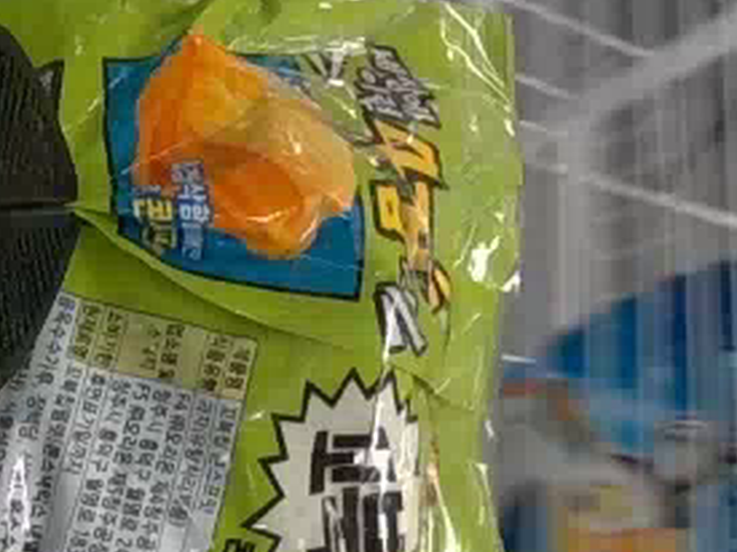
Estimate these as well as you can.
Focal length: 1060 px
(1) So how far is point <612, 414> from point <14, 443> (m)? Return JSON.
Solution: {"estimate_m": 0.351}
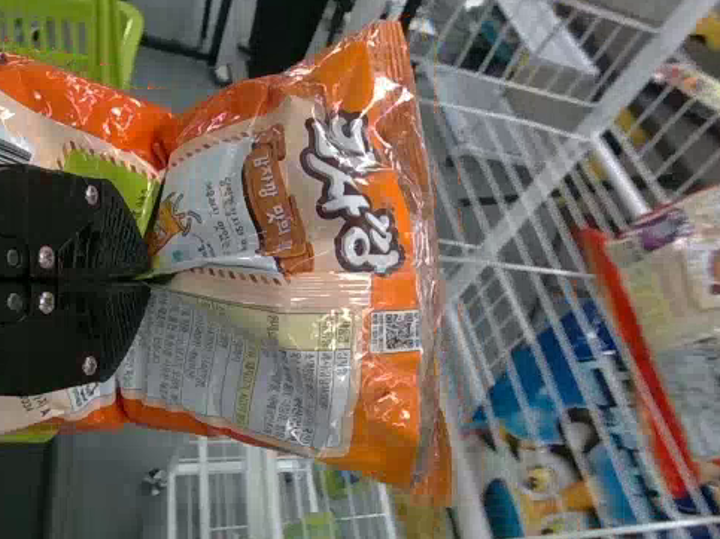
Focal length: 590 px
(2) So how far is point <583, 514> from point <591, 386> (m)? Return JSON.
Solution: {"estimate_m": 0.088}
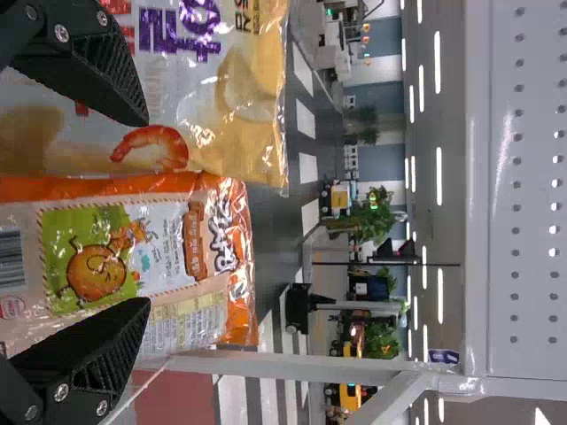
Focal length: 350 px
(3) So how far is point <118, 54> from point <125, 275> (m)? Return JSON.
Solution: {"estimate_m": 0.151}
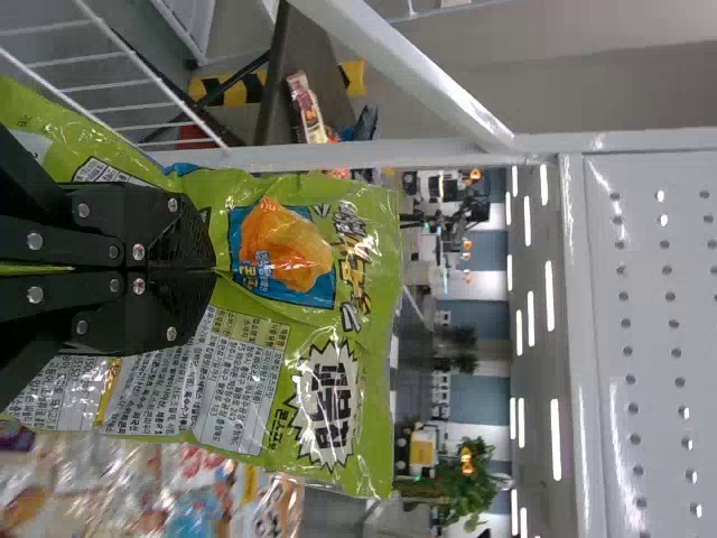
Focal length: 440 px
(4) So how far is point <149, 507> from point <667, 345> (m)? Return JSON.
Solution: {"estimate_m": 0.298}
